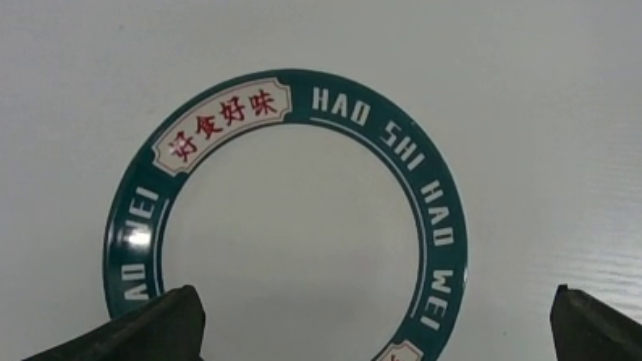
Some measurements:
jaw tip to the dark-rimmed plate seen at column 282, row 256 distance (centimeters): 17.3
